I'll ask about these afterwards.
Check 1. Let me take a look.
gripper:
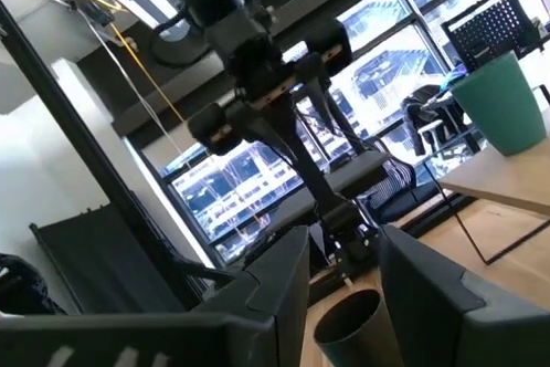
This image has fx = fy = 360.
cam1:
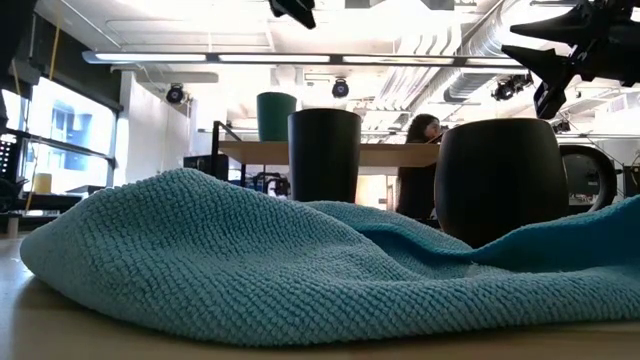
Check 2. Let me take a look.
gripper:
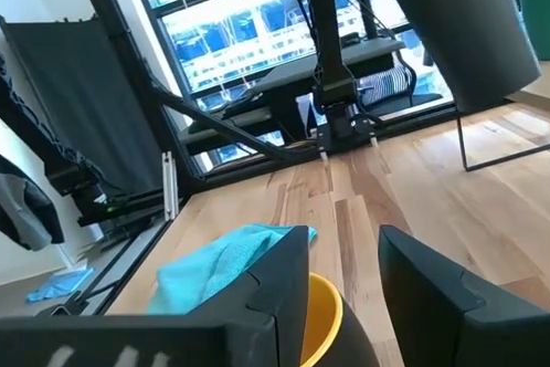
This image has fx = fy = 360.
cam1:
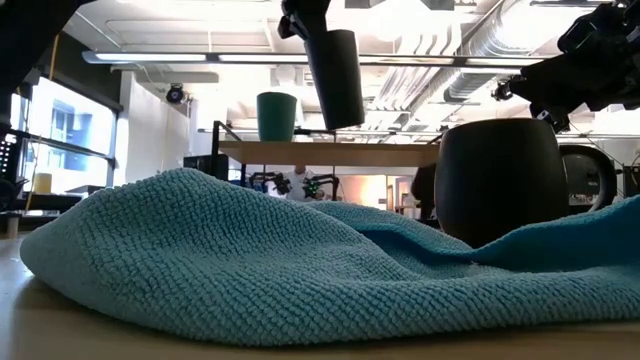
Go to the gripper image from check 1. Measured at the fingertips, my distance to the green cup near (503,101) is 37.0 cm.
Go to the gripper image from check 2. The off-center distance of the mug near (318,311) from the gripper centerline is 0.8 cm to the left.
